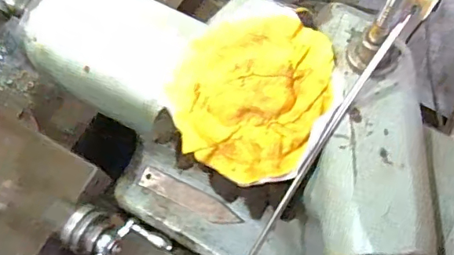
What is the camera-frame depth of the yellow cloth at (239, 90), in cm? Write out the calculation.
Edge pixels: (251, 17), (251, 186)
Physical span across the view ≈ 14.8 cm
Apparent span = 186 - 17 = 169 px
Focal length ≈ 480 px
Distance = focal length × physical span / apparent span = 480 × 14.8 / 169 = 42.0 cm
